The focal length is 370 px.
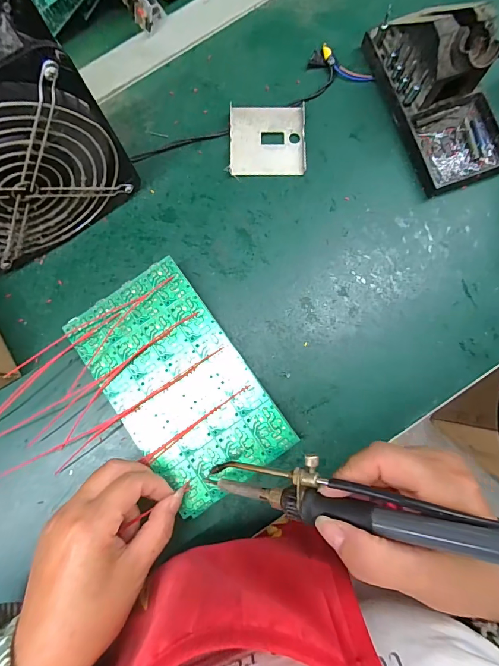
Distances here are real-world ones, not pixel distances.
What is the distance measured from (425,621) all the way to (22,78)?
36.8 centimetres

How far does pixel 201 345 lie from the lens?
0.956 feet

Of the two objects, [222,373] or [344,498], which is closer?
[344,498]

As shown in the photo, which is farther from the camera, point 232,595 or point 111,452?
point 111,452

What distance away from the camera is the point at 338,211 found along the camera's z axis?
33.4 cm

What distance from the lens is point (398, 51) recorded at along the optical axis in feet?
1.060

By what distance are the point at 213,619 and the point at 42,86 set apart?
0.974 ft

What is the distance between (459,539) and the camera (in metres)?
0.164

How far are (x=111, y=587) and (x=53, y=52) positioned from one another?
0.298m

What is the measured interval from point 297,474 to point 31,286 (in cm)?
28.0

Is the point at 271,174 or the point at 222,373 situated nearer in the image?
the point at 222,373

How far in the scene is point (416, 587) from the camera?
0.593 ft

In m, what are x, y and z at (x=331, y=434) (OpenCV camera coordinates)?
(0.068, 0.084, 0.305)

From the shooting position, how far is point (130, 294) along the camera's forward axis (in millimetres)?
298

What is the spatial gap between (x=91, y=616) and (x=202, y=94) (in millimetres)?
415

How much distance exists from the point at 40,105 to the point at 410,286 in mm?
299

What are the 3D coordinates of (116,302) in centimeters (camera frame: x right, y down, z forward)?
(-10.8, -2.4, 29.7)

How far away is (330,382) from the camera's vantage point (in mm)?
314

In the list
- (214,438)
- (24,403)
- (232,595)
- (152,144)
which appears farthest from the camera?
(152,144)

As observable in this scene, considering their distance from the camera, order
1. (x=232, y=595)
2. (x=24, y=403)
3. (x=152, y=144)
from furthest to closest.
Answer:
(x=152, y=144) → (x=24, y=403) → (x=232, y=595)

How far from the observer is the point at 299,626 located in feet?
0.623

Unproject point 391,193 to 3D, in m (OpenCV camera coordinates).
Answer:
(0.129, -0.127, 0.337)

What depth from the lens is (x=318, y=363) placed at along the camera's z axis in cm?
31.6
